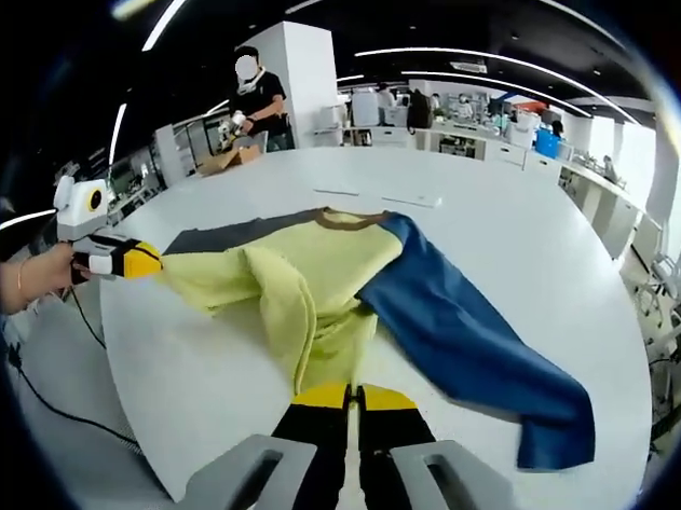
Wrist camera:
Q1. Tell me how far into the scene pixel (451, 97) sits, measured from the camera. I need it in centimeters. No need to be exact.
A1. 397 centimeters

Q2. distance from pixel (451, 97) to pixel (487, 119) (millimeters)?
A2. 970 millimeters

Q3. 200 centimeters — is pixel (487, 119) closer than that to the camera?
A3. no

